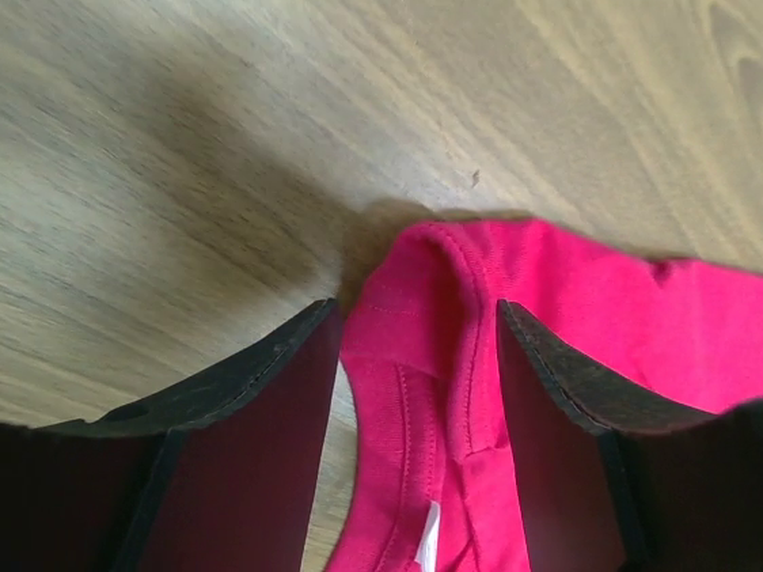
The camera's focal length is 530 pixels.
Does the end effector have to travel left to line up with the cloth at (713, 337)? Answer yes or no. No
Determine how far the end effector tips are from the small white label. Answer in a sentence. The small white label sits 9.4cm from the gripper's fingertips.
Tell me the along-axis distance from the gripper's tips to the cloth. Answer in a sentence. The gripper's remaining advance to be level with the cloth is 3.7cm.
